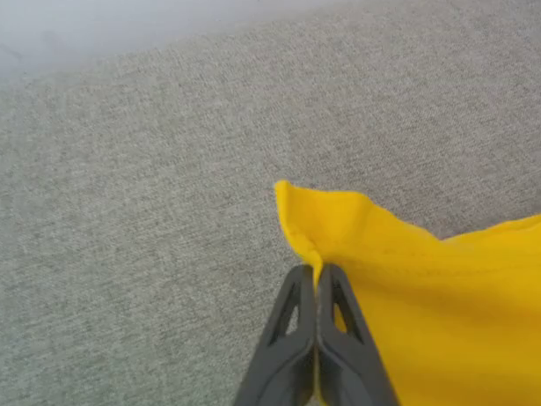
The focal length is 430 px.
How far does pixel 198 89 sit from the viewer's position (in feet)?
0.67

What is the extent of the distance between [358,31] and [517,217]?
0.12 metres

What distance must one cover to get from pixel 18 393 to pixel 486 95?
209 millimetres

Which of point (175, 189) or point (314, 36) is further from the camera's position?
point (314, 36)

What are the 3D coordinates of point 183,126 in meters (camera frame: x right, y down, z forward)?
(-0.037, -0.032, 0.193)

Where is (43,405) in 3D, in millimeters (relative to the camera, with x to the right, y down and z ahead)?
(-68, 61, 138)

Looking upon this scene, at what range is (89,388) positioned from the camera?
0.14 metres

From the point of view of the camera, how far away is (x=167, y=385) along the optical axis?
138mm

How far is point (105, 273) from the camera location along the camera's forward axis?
160 mm

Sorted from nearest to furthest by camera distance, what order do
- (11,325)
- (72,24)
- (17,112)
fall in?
(11,325) → (17,112) → (72,24)

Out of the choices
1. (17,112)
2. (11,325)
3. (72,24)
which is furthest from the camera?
(72,24)

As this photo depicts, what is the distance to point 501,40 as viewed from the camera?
20.6 cm

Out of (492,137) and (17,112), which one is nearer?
(492,137)

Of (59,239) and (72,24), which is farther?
(72,24)

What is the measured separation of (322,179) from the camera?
17.2 centimetres

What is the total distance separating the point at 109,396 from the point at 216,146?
9.9 cm

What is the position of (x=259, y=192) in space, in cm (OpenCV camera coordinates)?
(-0.4, -0.4, 17.2)

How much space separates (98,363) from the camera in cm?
14.3

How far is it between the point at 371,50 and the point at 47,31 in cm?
22.6

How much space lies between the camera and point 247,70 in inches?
8.21

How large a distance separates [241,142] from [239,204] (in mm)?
31

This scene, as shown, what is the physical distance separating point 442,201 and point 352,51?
9.2cm

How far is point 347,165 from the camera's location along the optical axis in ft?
0.57
